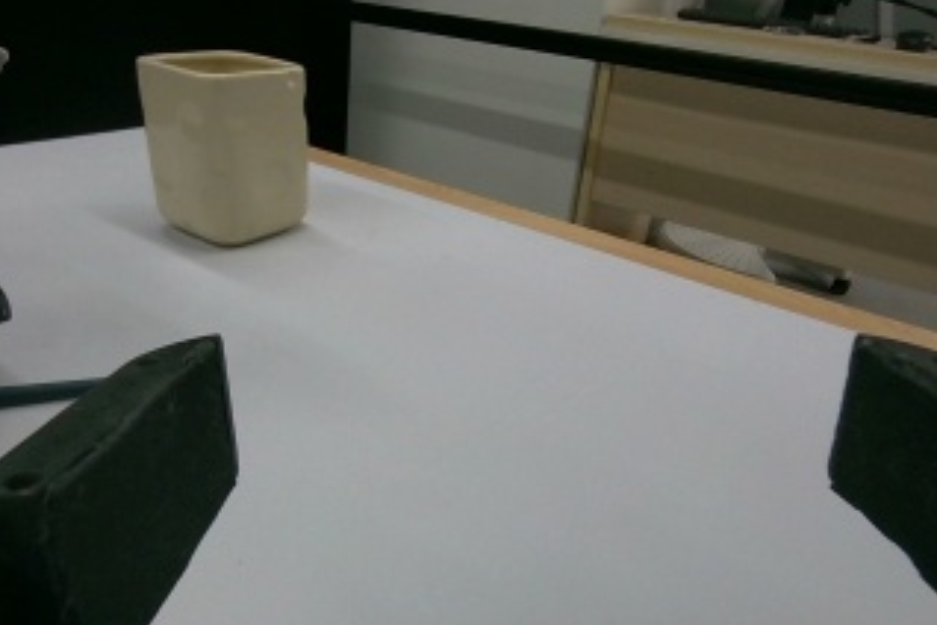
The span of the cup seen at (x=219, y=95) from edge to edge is 3.8 in.
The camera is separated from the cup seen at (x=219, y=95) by 14.3 in.
